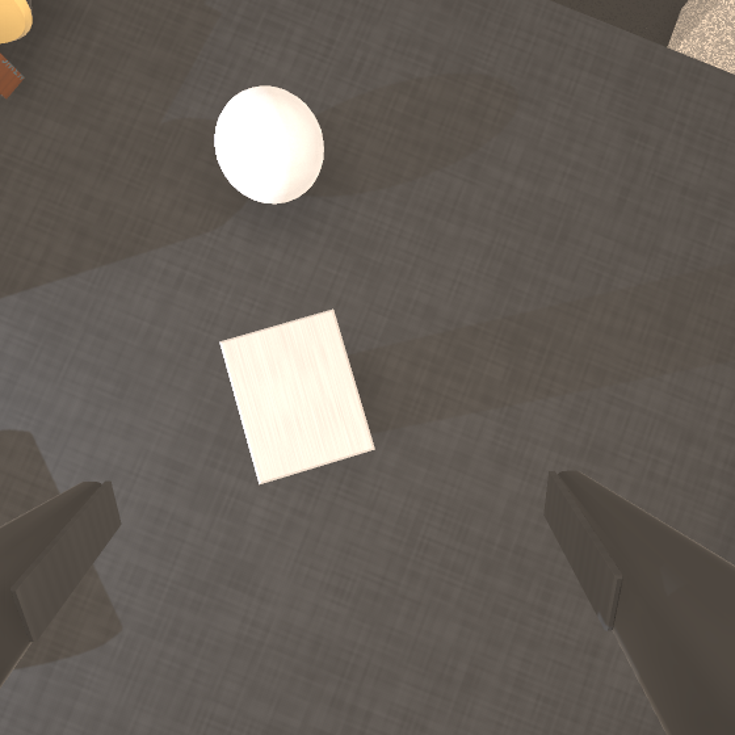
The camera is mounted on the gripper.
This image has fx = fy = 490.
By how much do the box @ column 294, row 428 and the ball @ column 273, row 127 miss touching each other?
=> 10.1 centimetres.
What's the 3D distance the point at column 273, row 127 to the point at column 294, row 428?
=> 19.0 centimetres.
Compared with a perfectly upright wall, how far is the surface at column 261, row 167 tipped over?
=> 42°.
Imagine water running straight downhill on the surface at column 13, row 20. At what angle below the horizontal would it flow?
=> 90°.
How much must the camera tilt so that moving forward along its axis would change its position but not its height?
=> 85°.
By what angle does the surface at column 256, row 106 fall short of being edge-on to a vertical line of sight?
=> 78°.
